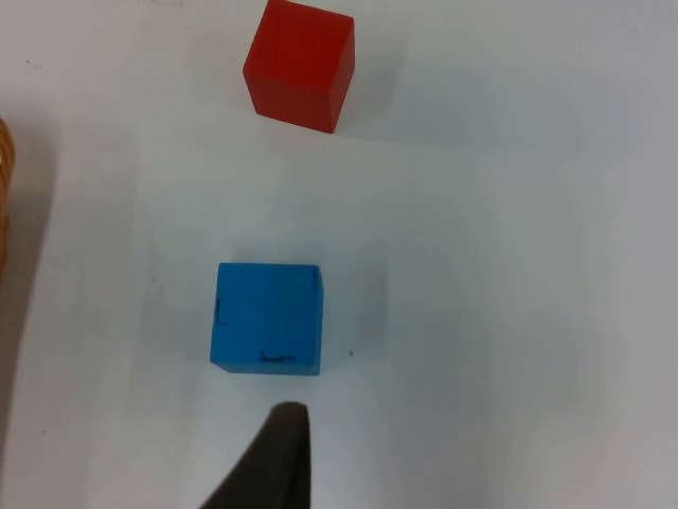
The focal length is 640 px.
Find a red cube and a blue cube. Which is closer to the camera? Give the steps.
Red cube: pixel (301, 64), depth ~ 34.5 cm
Blue cube: pixel (267, 317), depth ~ 30.5 cm
Comparison: 30.5 < 34.5
Closer: blue cube
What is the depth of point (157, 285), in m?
0.364
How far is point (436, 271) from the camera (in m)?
0.361
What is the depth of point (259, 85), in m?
0.355
